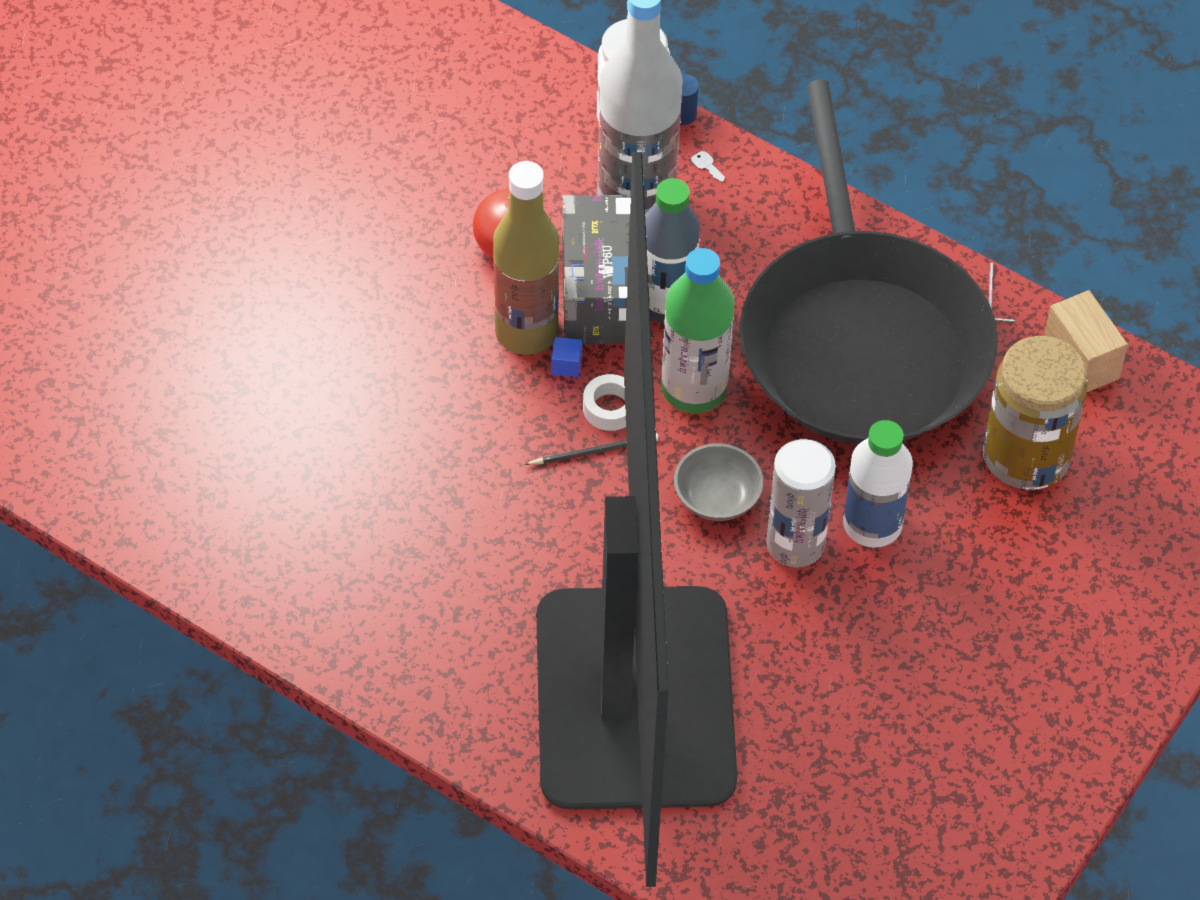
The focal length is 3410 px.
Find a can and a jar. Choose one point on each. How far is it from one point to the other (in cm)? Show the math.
Can: at (800, 503), depth ≈ 298.3 cm
Jar: at (1035, 412), depth ≈ 302.4 cm
Gap in the image plane ≈ 22.5 cm
Depth gap = 302.4 - 298.3 = 4.1 cm
Total distance = √(gap in the image plane² + depth gap²) = √(22.5² + 4.1²) = 22.9 cm
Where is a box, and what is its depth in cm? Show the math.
Position in the image: (595, 267)
Edge pixels: (596, 195), (596, 343)
Span in pixels = 343 - 195 = 148 px
True span ≈ 14.0 cm
Depth = focal length × true span / span in pixels = 3410 × 14.0 / 148 = 322.6 cm
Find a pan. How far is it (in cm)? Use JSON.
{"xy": [865, 321], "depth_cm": 322.4}
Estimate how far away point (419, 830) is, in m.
3.821
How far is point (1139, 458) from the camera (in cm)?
314.6
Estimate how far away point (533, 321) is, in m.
3.159
